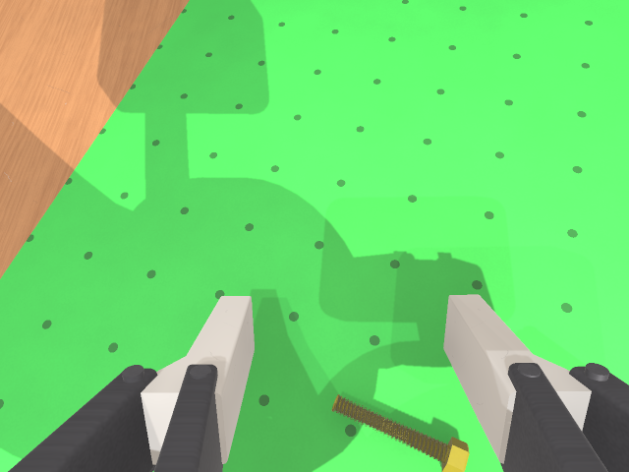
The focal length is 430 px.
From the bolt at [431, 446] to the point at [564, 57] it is 7.5 inches.
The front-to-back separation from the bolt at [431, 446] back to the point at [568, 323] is 0.8 inches.
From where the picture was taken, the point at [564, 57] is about 8.2 inches away.
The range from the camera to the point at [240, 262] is 6.9 inches.
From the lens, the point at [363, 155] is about 7.6 inches away.
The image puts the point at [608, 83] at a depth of 7.9 inches.
